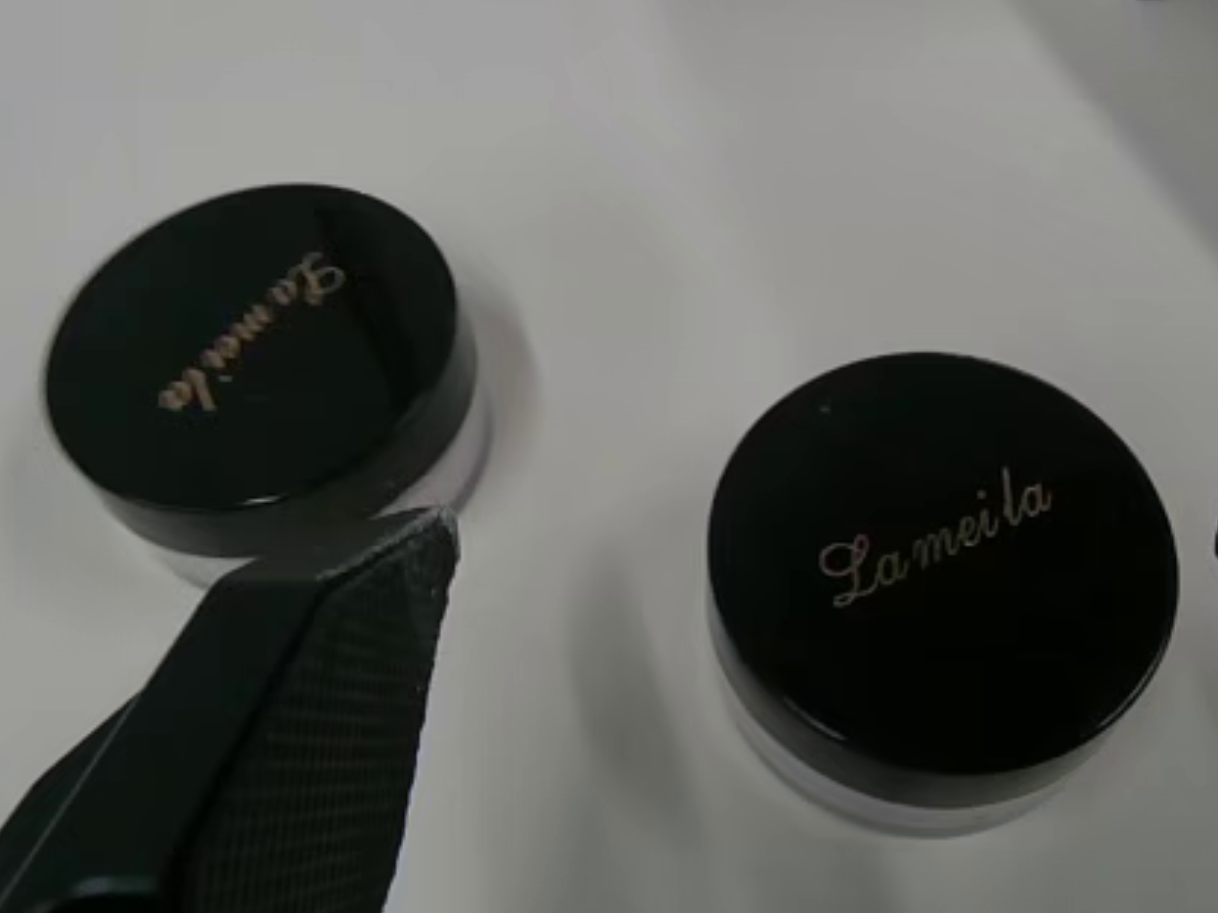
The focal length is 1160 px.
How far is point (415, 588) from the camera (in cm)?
9.3
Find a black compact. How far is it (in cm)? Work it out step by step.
Location: (949, 573)
Endpoints: (763, 419), (1090, 747)
Apparent size = √((1090 - 763)² + (747 - 419)²) = 463 px
True size ≈ 5.1 cm
Distance from the camera = focal length · true size / apparent size = 1160 · 5.1 / 463 = 12.8 cm
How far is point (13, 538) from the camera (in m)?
0.166
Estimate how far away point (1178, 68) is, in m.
0.217
